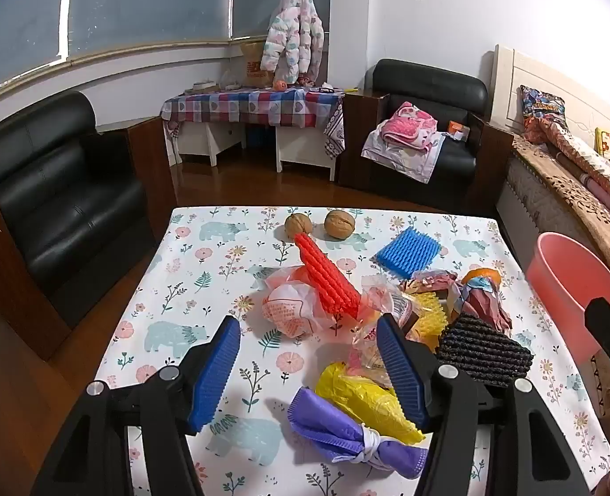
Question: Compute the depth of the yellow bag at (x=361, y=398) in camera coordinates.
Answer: Approximately 17.0 cm.

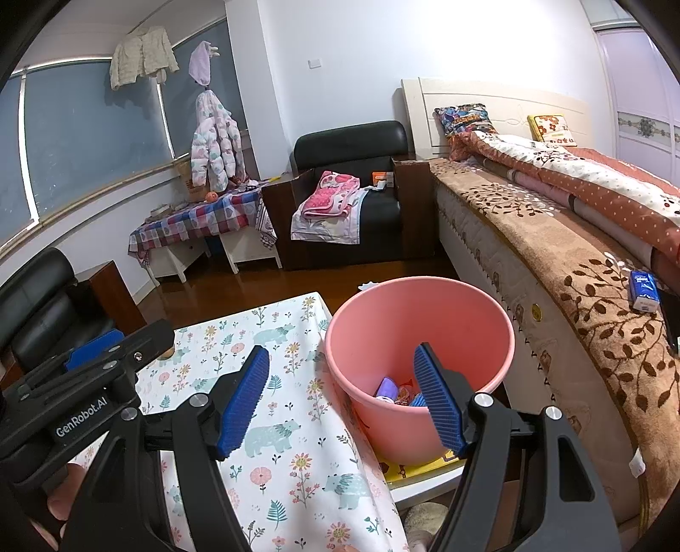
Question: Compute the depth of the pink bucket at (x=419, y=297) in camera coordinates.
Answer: Approximately 38.4 cm.

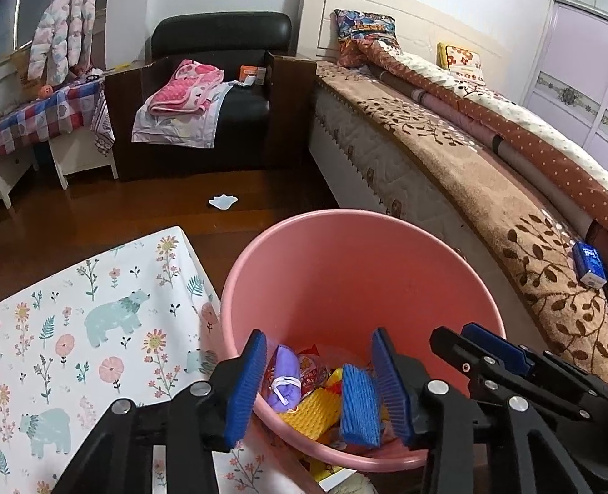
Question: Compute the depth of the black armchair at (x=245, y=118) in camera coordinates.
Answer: Approximately 107.9 cm.

